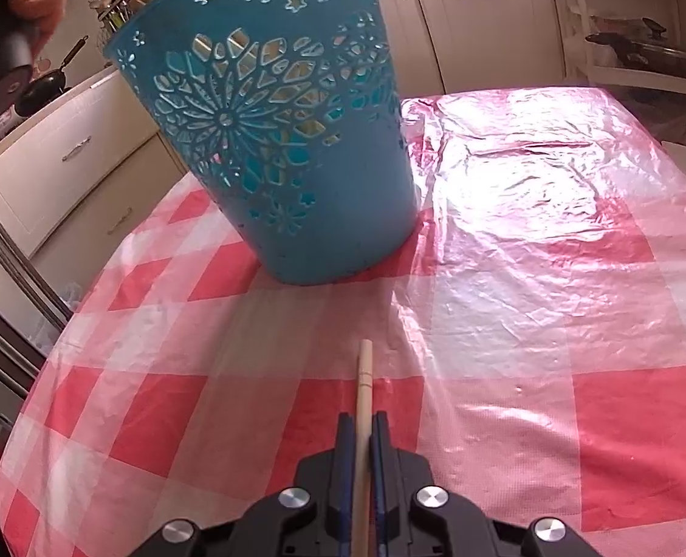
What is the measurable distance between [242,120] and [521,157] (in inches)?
7.25

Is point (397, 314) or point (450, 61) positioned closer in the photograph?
point (397, 314)

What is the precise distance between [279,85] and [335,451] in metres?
0.124

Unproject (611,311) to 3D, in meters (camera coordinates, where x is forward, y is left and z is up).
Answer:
(0.122, -0.108, -0.009)

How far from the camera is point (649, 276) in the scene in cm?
12.5

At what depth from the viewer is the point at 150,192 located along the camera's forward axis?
1.339 m

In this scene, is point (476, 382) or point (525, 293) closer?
point (476, 382)

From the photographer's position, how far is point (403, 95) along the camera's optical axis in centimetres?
105.2

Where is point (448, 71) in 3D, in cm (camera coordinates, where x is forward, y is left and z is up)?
(94.5, -29.1, 61.6)

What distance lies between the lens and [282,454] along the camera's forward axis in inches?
5.13

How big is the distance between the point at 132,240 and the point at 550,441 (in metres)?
0.412

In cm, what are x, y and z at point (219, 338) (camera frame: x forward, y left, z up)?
(19.5, 6.8, -3.1)

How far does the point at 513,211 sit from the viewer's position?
0.187m

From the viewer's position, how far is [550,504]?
0.082m

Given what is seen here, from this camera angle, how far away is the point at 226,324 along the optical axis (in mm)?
202

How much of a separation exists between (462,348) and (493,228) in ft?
0.254

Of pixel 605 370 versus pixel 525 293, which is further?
pixel 525 293

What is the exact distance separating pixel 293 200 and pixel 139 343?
0.498 feet

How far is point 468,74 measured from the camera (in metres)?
0.928

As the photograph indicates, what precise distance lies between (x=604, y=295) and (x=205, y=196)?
35.8 centimetres

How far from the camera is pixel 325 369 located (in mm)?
154

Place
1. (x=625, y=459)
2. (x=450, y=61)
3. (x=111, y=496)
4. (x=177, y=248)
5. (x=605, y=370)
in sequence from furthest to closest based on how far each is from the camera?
(x=450, y=61) → (x=177, y=248) → (x=111, y=496) → (x=605, y=370) → (x=625, y=459)

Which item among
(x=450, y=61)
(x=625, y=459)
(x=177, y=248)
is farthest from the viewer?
(x=450, y=61)
